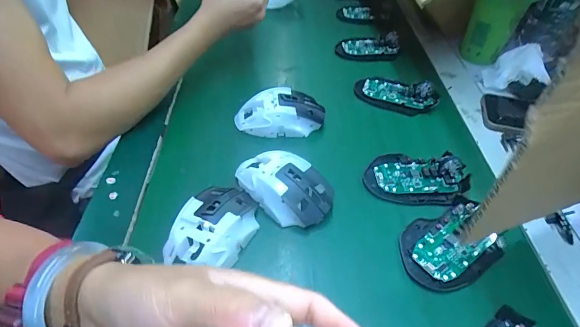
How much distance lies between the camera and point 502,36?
0.57 metres

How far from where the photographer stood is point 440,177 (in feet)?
1.35

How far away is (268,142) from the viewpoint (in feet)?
1.58

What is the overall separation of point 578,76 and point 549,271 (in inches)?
8.53

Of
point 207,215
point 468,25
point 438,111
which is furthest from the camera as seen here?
point 468,25

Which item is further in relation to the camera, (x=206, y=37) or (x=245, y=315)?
(x=206, y=37)

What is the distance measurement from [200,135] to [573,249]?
0.50m

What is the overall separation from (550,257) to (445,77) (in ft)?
1.05

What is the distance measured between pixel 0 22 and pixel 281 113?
31.1cm

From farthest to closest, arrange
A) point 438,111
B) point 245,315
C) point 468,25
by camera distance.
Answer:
1. point 468,25
2. point 438,111
3. point 245,315

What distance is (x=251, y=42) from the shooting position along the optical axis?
0.62 m

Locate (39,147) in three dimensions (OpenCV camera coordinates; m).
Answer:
(-0.281, -0.018, 0.409)

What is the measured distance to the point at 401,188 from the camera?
0.40 meters

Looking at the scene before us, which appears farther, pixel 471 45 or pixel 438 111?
pixel 471 45

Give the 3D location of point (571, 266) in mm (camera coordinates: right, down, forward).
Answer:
(272, 99, 350)

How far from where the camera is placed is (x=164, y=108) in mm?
492

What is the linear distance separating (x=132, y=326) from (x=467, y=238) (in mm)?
308

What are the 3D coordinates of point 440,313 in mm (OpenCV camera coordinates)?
(130, 129, 314)

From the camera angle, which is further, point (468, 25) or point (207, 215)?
point (468, 25)

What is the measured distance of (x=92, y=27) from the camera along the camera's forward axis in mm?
703

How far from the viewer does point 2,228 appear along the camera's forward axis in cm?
29.3

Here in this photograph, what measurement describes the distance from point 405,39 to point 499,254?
1.265 ft

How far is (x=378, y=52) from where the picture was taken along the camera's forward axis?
0.61 metres
